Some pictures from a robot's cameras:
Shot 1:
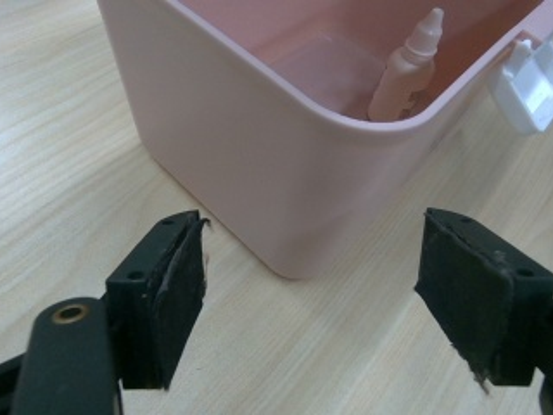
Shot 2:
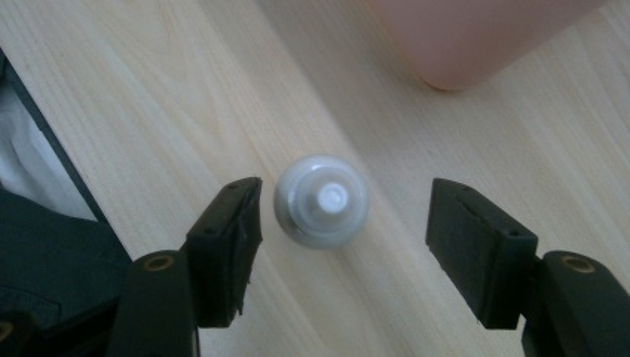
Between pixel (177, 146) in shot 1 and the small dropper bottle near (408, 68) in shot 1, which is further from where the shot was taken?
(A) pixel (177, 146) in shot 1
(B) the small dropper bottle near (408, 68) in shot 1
B
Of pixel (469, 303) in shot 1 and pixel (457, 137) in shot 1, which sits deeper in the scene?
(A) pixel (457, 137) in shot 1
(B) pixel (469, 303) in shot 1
A
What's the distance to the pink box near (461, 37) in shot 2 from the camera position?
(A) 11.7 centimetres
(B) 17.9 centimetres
A
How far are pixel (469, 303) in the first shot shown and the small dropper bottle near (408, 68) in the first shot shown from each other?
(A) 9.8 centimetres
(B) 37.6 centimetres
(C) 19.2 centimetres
C
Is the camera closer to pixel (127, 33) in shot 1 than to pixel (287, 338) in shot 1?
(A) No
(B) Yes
B
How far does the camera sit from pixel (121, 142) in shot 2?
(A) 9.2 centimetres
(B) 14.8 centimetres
B
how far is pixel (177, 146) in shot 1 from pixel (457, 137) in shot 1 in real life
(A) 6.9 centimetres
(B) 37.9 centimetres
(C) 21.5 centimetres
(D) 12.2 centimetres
C
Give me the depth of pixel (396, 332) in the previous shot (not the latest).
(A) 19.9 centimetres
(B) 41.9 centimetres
A
